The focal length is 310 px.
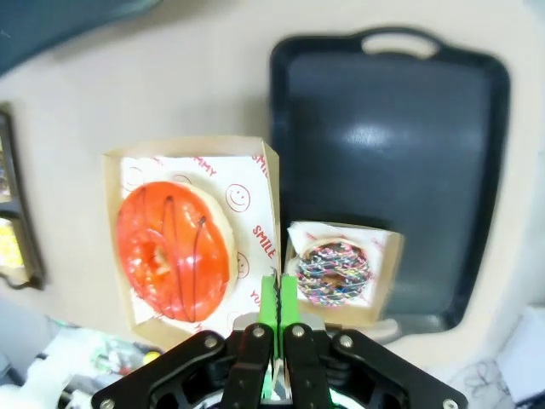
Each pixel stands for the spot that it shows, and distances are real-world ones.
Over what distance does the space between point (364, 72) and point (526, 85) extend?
22.7cm

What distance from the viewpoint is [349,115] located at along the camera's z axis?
0.332 metres

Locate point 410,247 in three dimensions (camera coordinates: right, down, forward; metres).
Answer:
(0.174, 0.047, 0.378)

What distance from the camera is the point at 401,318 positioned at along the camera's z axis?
0.419 m

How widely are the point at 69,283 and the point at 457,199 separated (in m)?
0.680

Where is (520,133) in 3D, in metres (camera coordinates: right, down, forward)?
(0.319, -0.102, 0.305)

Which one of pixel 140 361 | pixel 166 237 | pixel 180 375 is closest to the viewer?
pixel 180 375

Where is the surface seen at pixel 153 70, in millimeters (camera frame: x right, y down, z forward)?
(-155, -178, 341)

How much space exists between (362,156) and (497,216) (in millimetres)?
217

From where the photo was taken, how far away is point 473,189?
1.114 ft

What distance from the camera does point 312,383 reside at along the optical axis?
7.7 centimetres

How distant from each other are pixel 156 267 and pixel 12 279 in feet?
2.297

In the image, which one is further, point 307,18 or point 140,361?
point 140,361

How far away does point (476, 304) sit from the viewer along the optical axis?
403 mm

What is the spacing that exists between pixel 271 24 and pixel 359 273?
30.8cm

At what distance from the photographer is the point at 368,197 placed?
362 millimetres

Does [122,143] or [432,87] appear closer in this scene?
[432,87]

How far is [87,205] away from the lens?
1.417ft

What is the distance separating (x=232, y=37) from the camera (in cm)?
31.7

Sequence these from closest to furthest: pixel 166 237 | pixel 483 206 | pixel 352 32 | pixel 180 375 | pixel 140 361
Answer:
1. pixel 180 375
2. pixel 166 237
3. pixel 352 32
4. pixel 483 206
5. pixel 140 361

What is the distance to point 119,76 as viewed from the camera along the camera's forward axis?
0.349 meters

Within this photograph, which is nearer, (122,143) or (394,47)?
(394,47)

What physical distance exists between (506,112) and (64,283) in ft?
2.571
